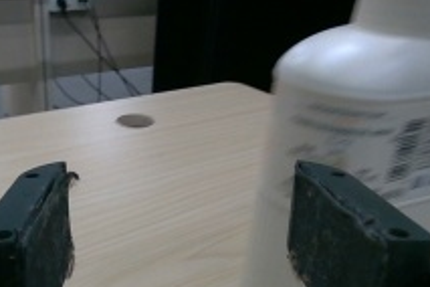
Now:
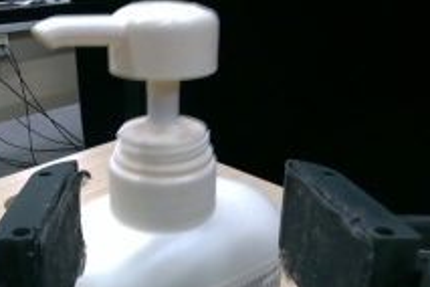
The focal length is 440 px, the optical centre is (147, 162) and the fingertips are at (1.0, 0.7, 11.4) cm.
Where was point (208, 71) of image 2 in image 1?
out of view
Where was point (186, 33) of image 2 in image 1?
out of view
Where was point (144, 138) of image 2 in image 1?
out of view
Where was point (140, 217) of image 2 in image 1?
[396, 24]
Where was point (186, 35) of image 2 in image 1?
out of view
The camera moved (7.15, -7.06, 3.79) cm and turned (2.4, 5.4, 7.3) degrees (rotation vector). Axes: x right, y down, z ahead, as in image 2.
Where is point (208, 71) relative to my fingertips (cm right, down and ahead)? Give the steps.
Same point in image 1: out of view, so can't triangulate
Depth ≈ 12.7 cm
Right of the camera = (x - centre x) · depth / focal length = (208 - 147) · 12.7 / 440 = 1.8 cm
Down from the camera = (y - centre y) · depth / focal length = (71 - 162) · 12.7 / 440 = -2.6 cm
From the fingertips = (right, down, depth) - fingertips = (1.8, -2.6, 12.7) - (1.0, 0.7, 11.4) = (0.8, -3.3, 1.3) cm
If I closed now, would that point be between the fingertips? no
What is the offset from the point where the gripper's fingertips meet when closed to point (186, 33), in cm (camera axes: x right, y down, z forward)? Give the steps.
Same point in image 1: out of view, so can't triangulate
Depth ≈ 11.8 cm
Right of the camera = (x - centre x) · depth / focal length = (186 - 147) · 11.8 / 440 = 1.0 cm
Down from the camera = (y - centre y) · depth / focal length = (33 - 162) · 11.8 / 440 = -3.5 cm
From the fingertips = (right, down, depth) - fingertips = (1.0, -3.5, 11.8) - (1.0, 0.7, 11.4) = (0.0, -4.2, 0.4) cm
If I closed now, would that point be between the fingertips? no
